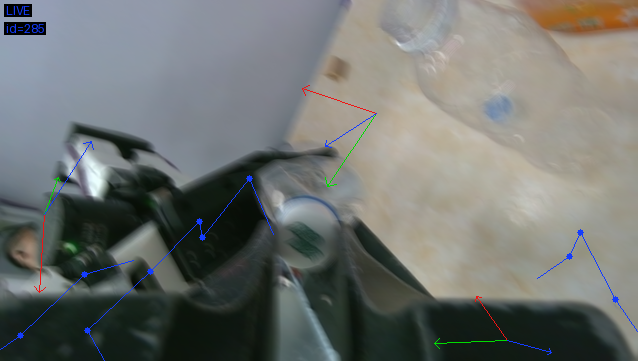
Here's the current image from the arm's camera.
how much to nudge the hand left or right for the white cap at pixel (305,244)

Left by 0.2 centimeters

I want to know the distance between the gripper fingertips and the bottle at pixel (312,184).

~5.1 centimeters

